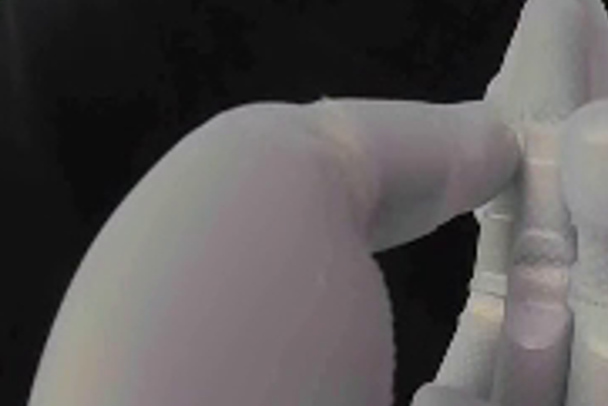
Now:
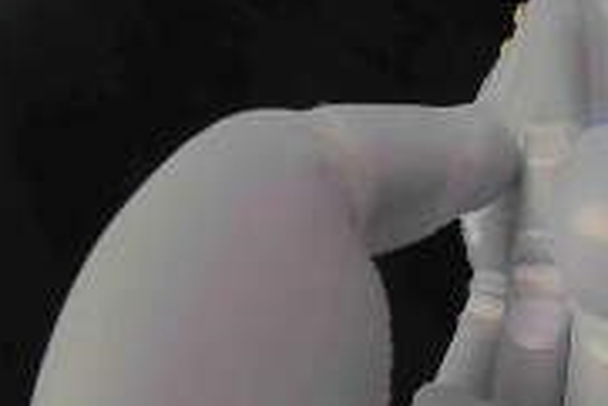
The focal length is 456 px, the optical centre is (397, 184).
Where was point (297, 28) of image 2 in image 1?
[339, 39]
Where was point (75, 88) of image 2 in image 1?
[118, 89]
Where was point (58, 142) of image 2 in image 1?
[100, 142]
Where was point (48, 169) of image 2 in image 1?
[89, 168]
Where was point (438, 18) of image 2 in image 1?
[481, 34]
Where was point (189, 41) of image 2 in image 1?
[232, 48]
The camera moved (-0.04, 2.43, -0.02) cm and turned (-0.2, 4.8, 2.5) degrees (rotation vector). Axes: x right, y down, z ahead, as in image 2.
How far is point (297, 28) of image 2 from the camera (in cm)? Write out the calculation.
In image 1: (339, 39)
Lens distortion: too large to triangulate
Estimated depth ≈ 99.1 cm
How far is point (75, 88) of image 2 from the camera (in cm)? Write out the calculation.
In image 1: (118, 89)
Lens distortion: too large to triangulate
Estimated depth ≈ 86.3 cm
